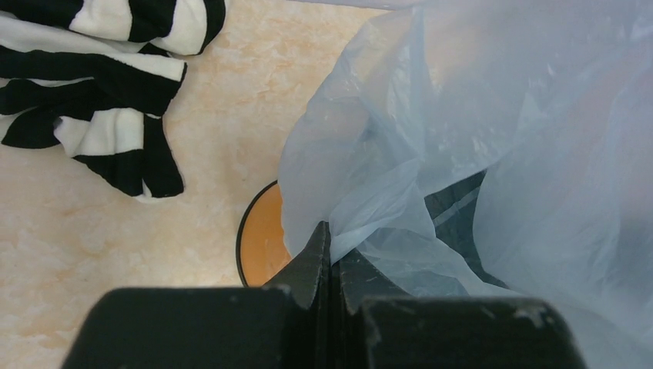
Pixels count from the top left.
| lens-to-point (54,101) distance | 36.9cm |
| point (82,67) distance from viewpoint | 37.2cm |
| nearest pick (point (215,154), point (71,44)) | point (71,44) |
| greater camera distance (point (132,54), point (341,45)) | point (341,45) |
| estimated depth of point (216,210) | 46.8cm |
